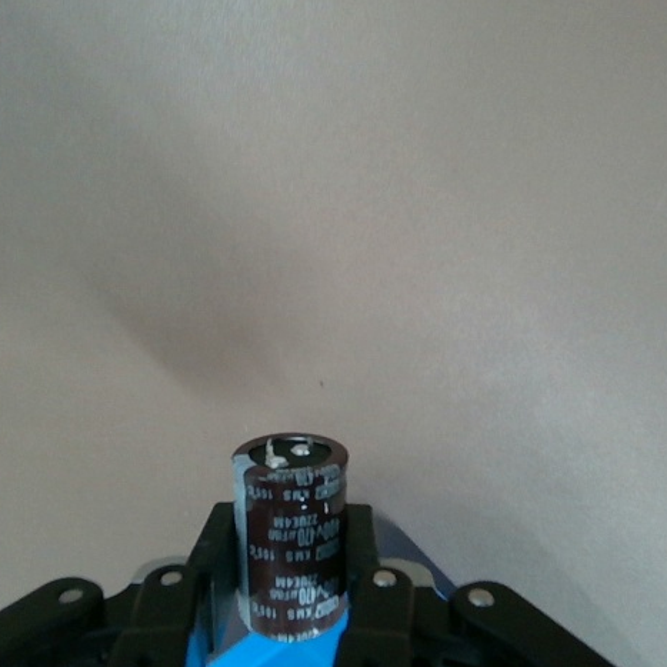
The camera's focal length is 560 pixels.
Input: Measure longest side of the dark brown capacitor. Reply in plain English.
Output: Based on the photo, the length of the dark brown capacitor is estimated at 0.052 metres.
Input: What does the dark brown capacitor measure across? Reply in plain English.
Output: For the dark brown capacitor, the width is 0.027 metres.
